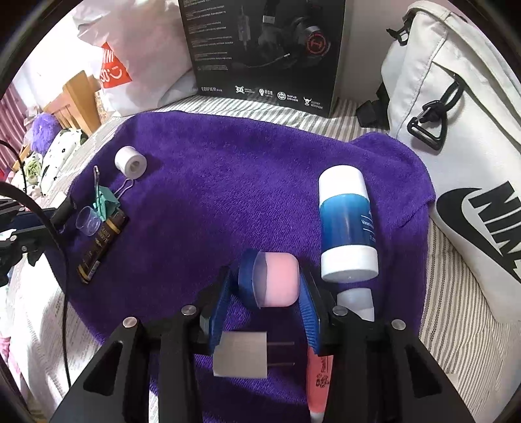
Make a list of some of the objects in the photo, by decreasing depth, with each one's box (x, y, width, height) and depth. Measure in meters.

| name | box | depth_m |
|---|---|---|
| white tape roll | [115, 146, 32, 34] | 0.169 |
| blue and white bottle | [319, 165, 59, 118] | 0.099 |

